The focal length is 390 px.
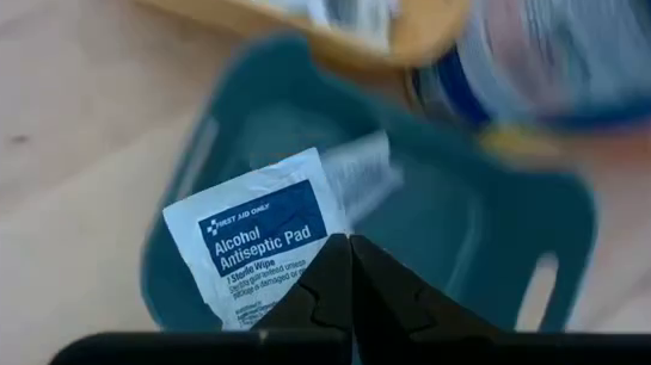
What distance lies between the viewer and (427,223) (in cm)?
25.5

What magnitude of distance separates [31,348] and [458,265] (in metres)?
0.261

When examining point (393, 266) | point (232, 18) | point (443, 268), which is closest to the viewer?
point (393, 266)

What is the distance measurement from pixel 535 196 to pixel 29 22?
31.3 centimetres

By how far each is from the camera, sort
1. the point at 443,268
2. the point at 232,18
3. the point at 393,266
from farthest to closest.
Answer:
1. the point at 443,268
2. the point at 232,18
3. the point at 393,266

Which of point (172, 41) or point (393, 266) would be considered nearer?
point (393, 266)

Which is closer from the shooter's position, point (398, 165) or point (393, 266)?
point (393, 266)

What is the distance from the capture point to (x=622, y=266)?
29.1 cm

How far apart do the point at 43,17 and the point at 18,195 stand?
10.1 cm

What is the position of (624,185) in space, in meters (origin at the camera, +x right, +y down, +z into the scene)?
(0.219, 0.002, 0.290)

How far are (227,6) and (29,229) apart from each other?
164 mm

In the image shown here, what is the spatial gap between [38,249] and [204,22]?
0.160 meters

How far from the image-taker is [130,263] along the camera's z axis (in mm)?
219

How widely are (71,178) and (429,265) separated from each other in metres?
0.224

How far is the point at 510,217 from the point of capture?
0.254m

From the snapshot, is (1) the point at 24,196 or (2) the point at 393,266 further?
(1) the point at 24,196

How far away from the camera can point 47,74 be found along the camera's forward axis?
0.686ft

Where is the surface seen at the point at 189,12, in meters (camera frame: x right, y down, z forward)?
(-0.075, -0.094, 0.209)

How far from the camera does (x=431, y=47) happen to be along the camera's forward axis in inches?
7.65

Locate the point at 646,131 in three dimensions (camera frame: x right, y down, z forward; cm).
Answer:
(23.6, -3.7, 29.1)

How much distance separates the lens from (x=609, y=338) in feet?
0.118

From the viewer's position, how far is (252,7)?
18.4 centimetres

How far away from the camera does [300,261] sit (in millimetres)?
129
